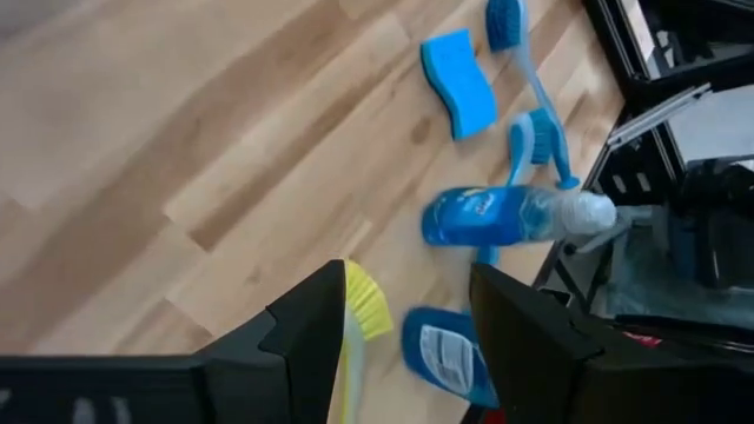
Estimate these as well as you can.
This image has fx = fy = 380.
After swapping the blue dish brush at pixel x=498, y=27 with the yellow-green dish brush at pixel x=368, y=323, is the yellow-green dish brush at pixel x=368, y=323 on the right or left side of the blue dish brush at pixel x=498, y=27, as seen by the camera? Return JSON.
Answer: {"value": "right"}
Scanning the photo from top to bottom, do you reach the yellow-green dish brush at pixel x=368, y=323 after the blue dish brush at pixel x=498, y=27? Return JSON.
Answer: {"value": "yes"}
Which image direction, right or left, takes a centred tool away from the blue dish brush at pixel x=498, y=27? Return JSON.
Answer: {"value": "left"}
